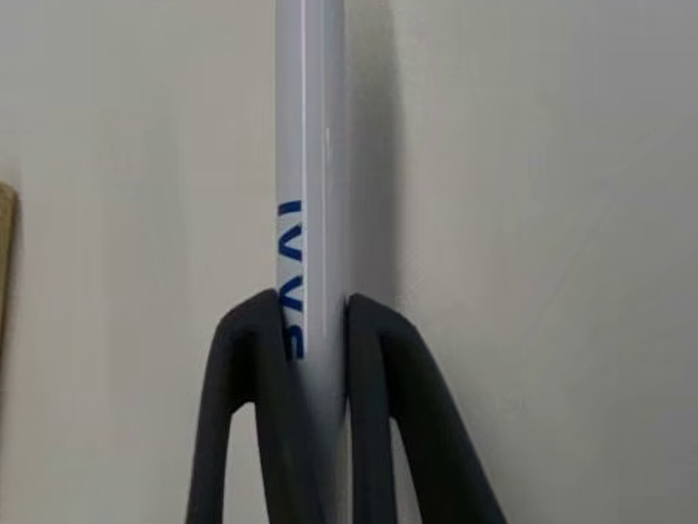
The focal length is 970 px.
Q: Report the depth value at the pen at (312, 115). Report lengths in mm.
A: About 121 millimetres.
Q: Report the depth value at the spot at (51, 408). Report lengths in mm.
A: About 153 millimetres.
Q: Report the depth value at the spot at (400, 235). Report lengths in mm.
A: About 148 millimetres.
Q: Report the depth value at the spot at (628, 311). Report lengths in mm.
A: About 139 millimetres.
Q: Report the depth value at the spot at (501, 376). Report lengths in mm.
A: About 140 millimetres.
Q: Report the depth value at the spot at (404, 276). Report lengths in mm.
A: About 147 millimetres.
